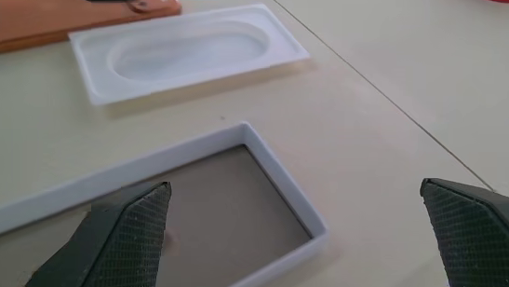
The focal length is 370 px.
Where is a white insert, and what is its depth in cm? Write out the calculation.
Position in the image: (132, 60)
Opposite edges: (80, 70), (286, 28)
Size in pixels = sqrt((286 - 80)^2 + (70 - 28)^2) = 210 px
Actual size ≈ 18.5 cm
Depth = focal length * actual size / size in pixels = 370 * 18.5 / 210 = 32.6 cm
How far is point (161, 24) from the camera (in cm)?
32.5
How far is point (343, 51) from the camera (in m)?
0.348
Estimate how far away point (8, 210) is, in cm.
19.8
